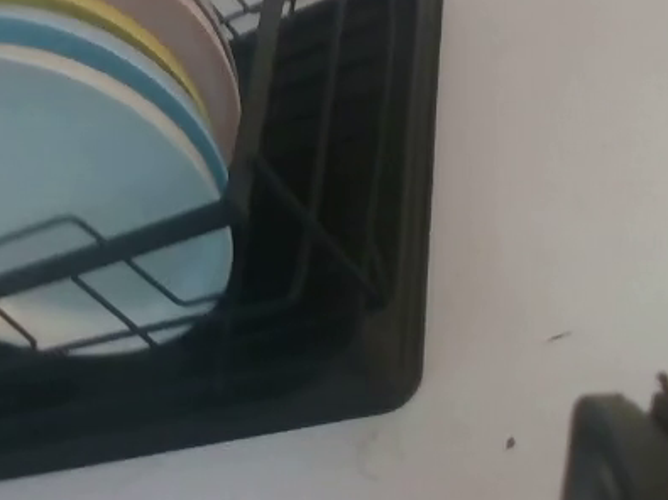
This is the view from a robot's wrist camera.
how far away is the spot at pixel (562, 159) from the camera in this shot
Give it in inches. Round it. 18 inches
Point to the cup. not visible
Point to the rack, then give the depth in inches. (377, 195), 18 inches
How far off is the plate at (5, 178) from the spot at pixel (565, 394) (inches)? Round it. 10 inches
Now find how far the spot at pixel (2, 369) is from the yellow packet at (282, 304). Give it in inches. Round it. not visible
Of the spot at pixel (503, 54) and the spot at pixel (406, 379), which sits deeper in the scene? the spot at pixel (503, 54)
